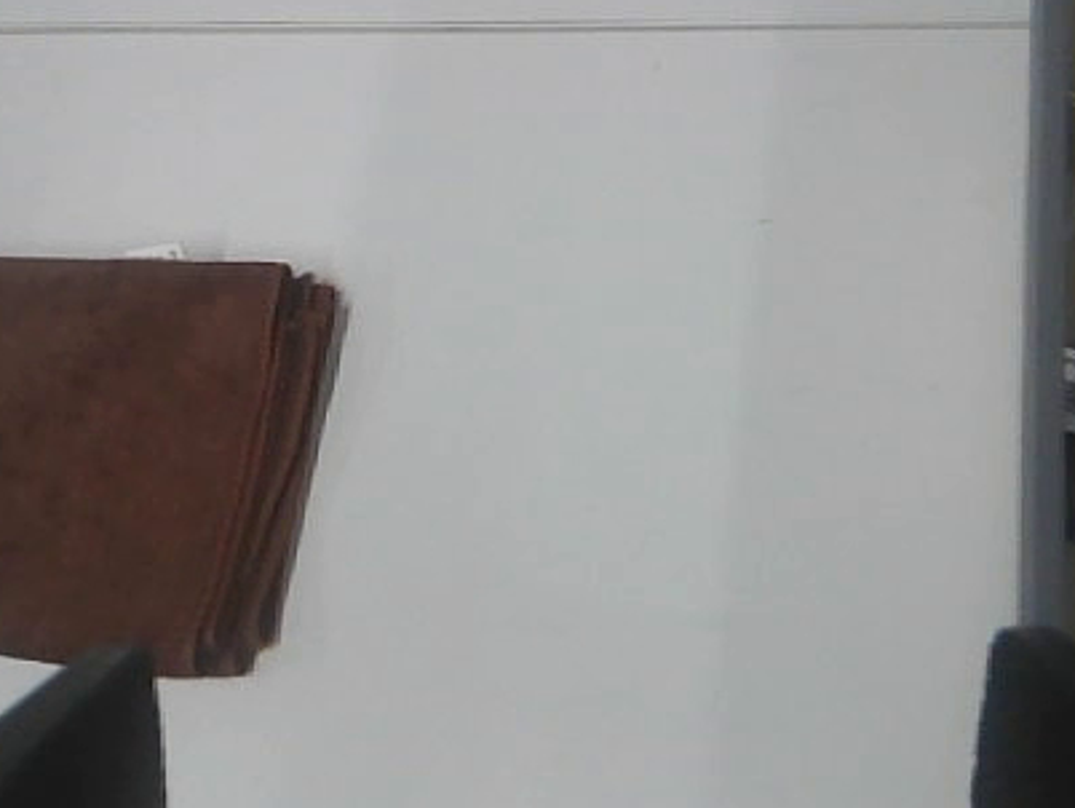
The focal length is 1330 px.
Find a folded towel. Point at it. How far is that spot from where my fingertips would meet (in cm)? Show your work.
Where the fingertips would meet: at (561, 735), depth ≈ 12.0 cm
Folded towel: at (81, 461), depth ≈ 48.5 cm
Forward = object depth - fingertip depth = 48.5 - 12.0 = 36.5 cm
Right of the fingertips ≈ -17.3 cm
Down from the fingertips ≈ -0.5 cm
Distance = sqrt(forward^2 + right^2 + down^2) = sqrt(36.5^2 + (-17.3)^2 + (-0.5)^2) = 40.4 cm
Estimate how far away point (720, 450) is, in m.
0.460
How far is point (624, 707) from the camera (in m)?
0.433
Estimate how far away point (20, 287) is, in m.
0.518
